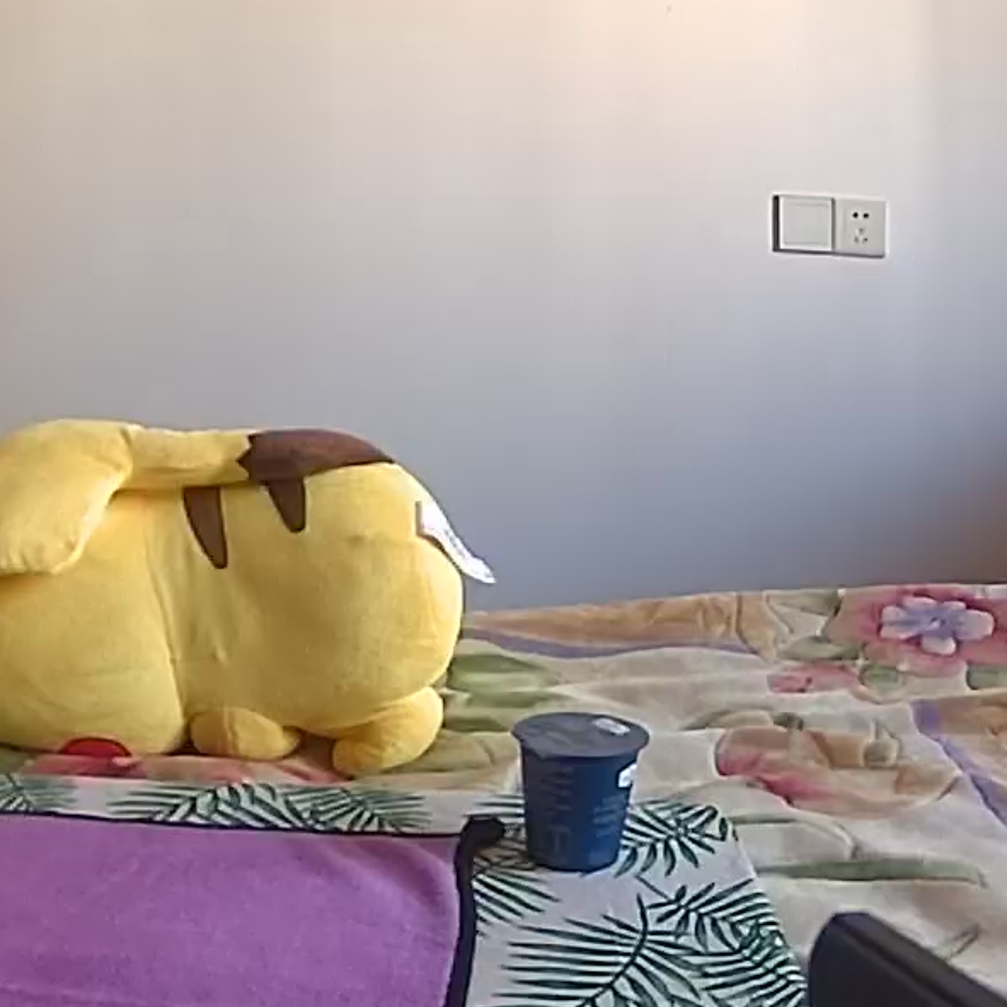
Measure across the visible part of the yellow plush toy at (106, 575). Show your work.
Physical span ≈ 20.7 cm
Edges: (103, 739), (110, 422)
Apparent span = √((110 − 103)² + (739 − 422)²) = 317 px
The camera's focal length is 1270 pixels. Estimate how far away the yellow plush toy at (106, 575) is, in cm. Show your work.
Depth = focal length × physical span ÷ apparent span = 1270 × 20.7 ÷ 317 = 82.9 cm
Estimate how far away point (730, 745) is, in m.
0.805
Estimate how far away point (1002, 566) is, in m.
1.698
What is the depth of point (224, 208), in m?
1.677
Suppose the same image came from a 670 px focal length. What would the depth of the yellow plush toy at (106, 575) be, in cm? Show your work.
Depth = focal length × physical span ÷ apparent span = 670 × 20.7 ÷ 317 = 43.8 cm
